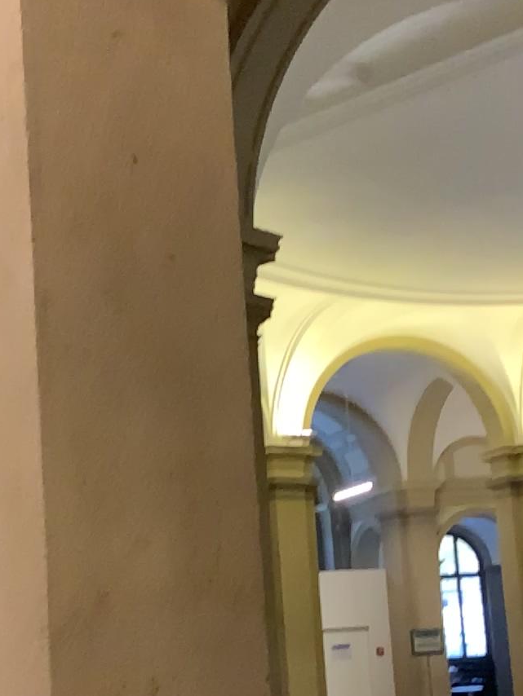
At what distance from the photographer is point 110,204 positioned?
2339 mm

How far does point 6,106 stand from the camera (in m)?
2.30

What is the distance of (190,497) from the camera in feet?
7.70

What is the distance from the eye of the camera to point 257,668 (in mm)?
2359

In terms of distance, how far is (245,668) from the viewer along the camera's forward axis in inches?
92.1

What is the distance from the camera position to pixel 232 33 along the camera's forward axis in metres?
2.73

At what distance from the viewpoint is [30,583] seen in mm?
2143

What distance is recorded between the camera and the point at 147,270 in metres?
2.39
